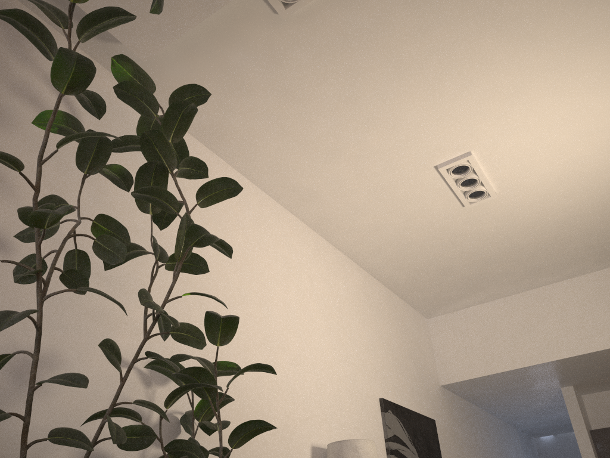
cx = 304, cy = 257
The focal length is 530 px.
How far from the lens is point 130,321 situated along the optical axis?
2506mm

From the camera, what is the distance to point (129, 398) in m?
2.36

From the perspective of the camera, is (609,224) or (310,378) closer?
(310,378)

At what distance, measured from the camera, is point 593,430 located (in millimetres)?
6344

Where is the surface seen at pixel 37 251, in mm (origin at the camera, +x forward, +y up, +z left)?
(1425, 16, 722)

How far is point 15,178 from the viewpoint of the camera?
2228 millimetres

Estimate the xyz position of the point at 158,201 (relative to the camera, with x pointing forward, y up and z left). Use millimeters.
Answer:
(1971, 210, 549)

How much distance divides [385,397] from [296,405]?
147 cm

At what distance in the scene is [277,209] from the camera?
13.5ft

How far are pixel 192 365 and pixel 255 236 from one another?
1204 mm

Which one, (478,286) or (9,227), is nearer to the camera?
(9,227)

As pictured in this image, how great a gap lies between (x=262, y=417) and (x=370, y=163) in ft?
6.24

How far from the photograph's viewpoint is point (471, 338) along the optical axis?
604 centimetres

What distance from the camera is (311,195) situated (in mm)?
4092

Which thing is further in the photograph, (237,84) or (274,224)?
(274,224)

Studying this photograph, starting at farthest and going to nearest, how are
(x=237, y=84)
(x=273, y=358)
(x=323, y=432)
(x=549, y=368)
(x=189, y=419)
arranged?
(x=549, y=368), (x=323, y=432), (x=273, y=358), (x=237, y=84), (x=189, y=419)

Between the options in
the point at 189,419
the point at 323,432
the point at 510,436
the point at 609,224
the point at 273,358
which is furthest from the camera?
the point at 510,436

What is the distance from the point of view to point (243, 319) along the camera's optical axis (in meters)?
3.27

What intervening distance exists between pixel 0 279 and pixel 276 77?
1835mm

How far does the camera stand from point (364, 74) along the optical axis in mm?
3091

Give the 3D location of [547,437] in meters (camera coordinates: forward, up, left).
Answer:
(9.35, -3.18, -4.29)

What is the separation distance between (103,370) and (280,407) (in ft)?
4.33

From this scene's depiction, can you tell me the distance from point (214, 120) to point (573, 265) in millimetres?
4030
